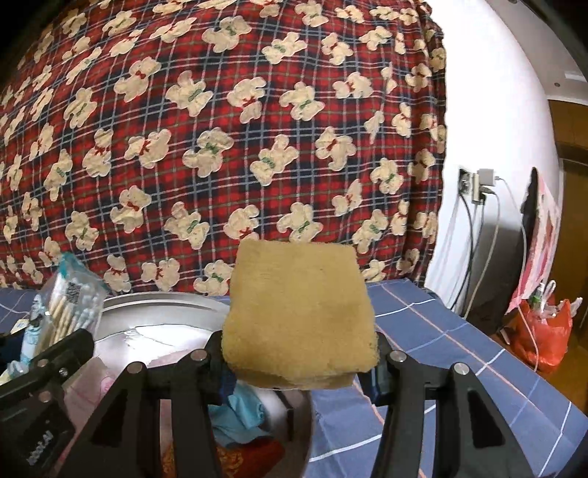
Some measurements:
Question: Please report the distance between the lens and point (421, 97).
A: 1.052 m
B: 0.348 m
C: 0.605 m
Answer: B: 0.348 m

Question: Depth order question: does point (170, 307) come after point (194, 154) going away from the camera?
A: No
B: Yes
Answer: A: No

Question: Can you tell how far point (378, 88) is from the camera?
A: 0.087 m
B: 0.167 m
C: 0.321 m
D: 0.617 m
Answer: C: 0.321 m

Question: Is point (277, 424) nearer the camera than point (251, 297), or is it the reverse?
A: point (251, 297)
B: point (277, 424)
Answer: A: point (251, 297)

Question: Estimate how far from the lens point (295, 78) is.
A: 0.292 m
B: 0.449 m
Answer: A: 0.292 m

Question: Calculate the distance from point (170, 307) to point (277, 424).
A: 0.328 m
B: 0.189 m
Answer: B: 0.189 m

